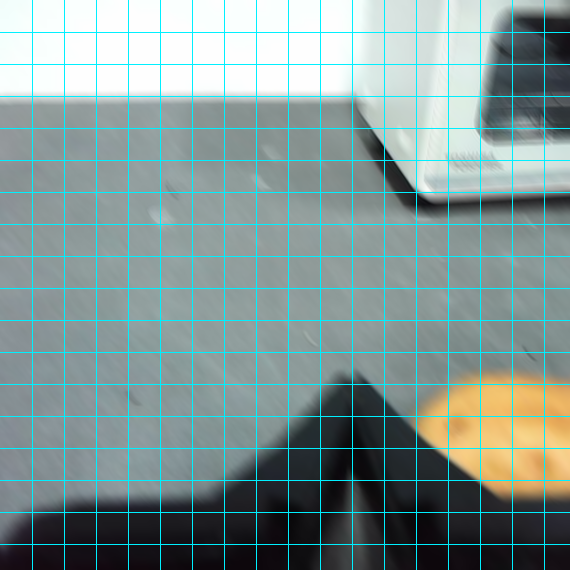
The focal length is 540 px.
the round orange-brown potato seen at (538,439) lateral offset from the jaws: right: 65 mm
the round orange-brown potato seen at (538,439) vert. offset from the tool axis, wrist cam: down: 45 mm
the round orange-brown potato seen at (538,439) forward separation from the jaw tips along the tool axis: 54 mm
